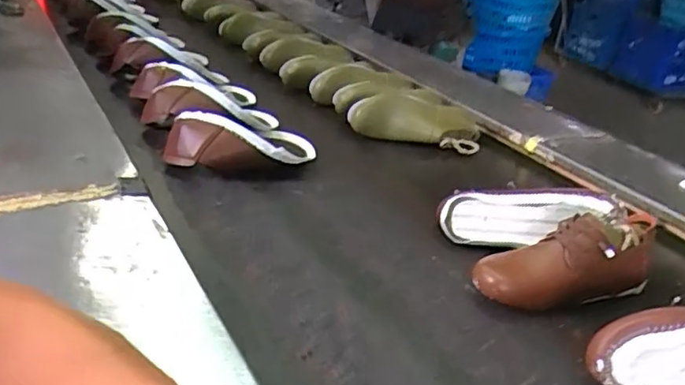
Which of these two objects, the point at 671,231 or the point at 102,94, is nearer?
the point at 671,231

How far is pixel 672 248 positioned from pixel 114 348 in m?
0.74

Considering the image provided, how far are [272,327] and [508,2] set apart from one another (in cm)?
175.4

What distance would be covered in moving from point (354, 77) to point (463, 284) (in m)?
0.54

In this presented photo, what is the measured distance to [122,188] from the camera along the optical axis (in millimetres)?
713

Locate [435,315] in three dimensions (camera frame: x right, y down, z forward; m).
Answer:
(0.095, 0.125, 0.614)

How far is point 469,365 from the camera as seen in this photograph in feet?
1.83

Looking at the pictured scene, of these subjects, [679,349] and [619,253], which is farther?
[619,253]

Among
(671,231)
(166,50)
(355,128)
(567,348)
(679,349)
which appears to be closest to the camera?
(679,349)

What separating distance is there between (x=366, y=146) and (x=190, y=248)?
39.5 cm

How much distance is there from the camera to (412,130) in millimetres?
1023

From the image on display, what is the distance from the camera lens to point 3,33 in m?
1.21

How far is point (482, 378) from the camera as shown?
0.55m

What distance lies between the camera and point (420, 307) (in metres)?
0.62

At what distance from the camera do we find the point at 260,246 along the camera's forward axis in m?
0.70

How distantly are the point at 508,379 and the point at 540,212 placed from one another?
255 mm

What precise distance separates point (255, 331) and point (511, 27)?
1872 mm

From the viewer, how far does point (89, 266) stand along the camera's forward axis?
2.018ft

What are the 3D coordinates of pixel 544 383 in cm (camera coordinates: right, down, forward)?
(18.4, 17.4, 55.0)

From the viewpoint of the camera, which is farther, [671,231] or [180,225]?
[671,231]

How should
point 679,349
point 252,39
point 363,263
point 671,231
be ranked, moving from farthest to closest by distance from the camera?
point 252,39
point 671,231
point 363,263
point 679,349

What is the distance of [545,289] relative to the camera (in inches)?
25.09

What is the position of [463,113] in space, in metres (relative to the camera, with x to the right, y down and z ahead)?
(0.210, -0.137, 1.041)
